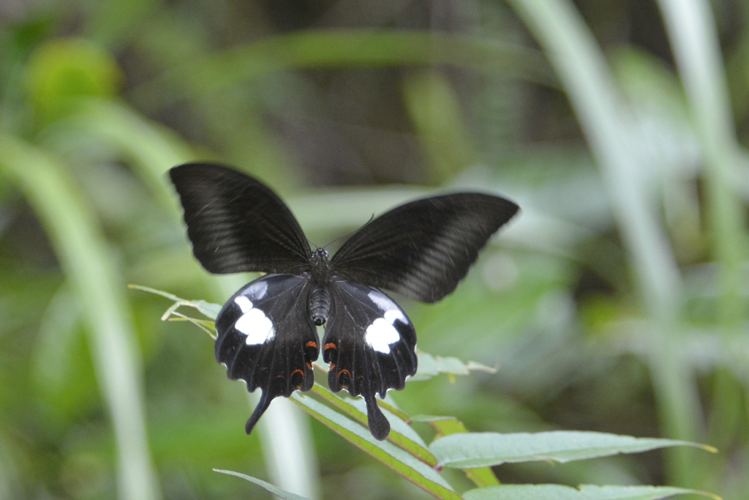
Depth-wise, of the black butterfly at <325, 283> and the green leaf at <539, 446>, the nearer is the green leaf.
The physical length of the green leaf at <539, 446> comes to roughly 8.0cm.
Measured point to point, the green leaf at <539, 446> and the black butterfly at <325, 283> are 10.0cm apart.
